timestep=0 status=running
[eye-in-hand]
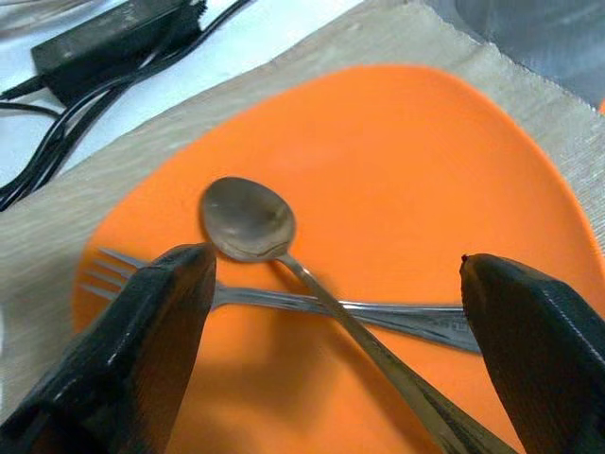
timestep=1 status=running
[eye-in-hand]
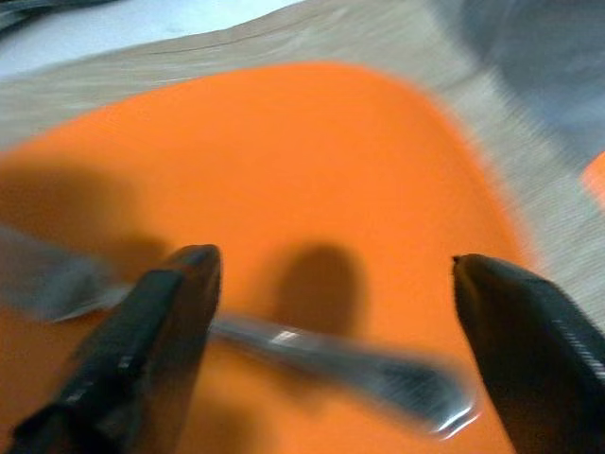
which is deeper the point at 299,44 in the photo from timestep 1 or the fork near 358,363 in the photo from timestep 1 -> The point at 299,44 in the photo from timestep 1 is the farther one.
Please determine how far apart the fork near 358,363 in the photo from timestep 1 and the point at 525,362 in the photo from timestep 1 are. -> Best guess: 5.8 centimeters.
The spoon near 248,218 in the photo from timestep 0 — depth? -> Depth: 19.0 centimeters.
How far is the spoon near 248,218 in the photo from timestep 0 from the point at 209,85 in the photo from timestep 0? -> They're about 14.6 centimeters apart.
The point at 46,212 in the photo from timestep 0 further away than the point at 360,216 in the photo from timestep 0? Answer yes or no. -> yes
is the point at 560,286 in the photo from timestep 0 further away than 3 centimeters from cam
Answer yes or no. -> yes
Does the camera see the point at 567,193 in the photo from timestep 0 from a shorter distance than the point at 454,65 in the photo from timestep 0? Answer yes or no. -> yes
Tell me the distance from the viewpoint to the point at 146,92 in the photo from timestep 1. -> It's 20.2 centimeters away.
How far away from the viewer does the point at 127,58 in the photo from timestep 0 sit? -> That's 29.7 centimeters.
